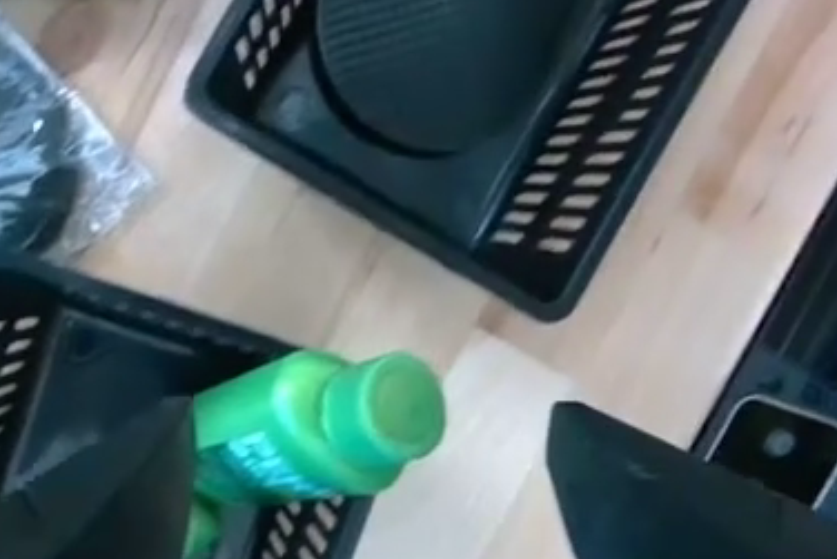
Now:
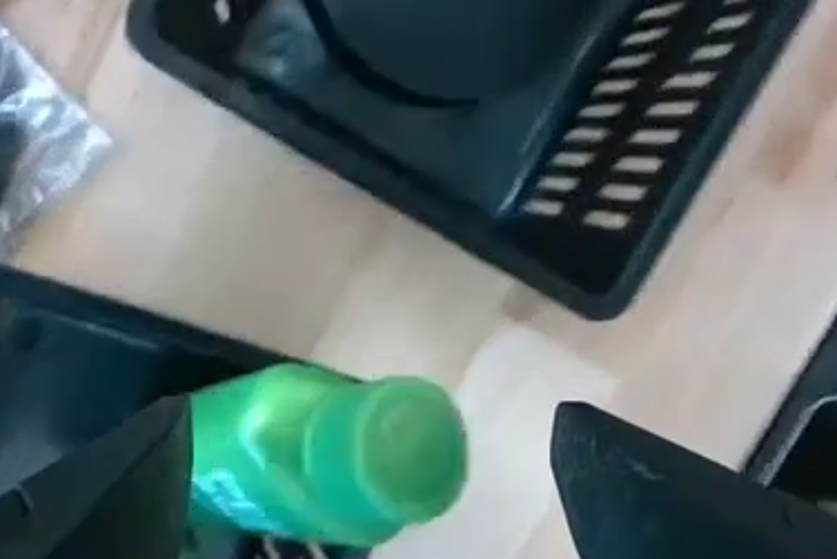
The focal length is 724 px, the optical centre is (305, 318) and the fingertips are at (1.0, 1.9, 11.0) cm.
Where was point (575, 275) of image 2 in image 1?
[531, 287]
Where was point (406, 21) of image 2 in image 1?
[395, 88]
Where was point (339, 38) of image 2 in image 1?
[342, 102]
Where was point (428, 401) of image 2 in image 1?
[417, 371]
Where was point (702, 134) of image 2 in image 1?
[626, 176]
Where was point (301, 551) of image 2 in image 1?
[312, 518]
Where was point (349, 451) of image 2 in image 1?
[358, 409]
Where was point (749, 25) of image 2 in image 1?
[660, 95]
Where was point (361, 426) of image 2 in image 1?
[368, 389]
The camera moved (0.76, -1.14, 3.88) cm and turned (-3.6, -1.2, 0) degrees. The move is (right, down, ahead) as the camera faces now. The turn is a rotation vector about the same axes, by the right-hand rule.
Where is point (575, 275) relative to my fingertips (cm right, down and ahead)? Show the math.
Match in image 1: (531, 287)
Lens distortion: small
Corrected for the turn = (531, 287) rotated by (3.6, 1.2, 0) degrees = (549, 241)
Shift in y = 241 - 275 = -34 px
Pixels from centre = 241 - 318 = -77 px
Depth = (focal length * move down - pixels from centre * move ahead) / shift = (724 * (-1.14) - (-77) * 3.88) / (-34) = (-825.36 - (-298.76)) / (-34) = -526.6 / (-34) = 15.5 cm
Right of the camera = (x - centre x) * depth / focal length = (575 - 305) * 15.5 / 724 = 5.8 cm
Down from the camera = (y - centre y) * depth / focal length = (275 - 318) * 15.5 / 724 = -0.9 cm
From the fingertips = (right, down, depth) - fingertips = (5.8, -0.9, 15.5) - (1.0, 1.9, 11.0) = (4.8, -2.8, 4.5) cm
Is that point where the fingertips would close? no
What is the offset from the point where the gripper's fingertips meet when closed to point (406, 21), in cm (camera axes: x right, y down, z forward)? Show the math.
Match in image 1: (395, 88)
Lens distortion: small, but the shift is too small to rely on once the turn is undone
Depth ≈ 17.7 cm
Right of the camera = (x - centre x) * depth / focal length = (406 - 305) * 17.7 / 724 = 2.5 cm
Down from the camera = (y - centre y) * depth / focal length = (21 - 318) * 17.7 / 724 = -7.3 cm
From the fingertips = (right, down, depth) - fingertips = (2.5, -7.3, 17.7) - (1.0, 1.9, 11.0) = (1.5, -9.2, 6.7) cm
Is that point where the fingertips would close? no
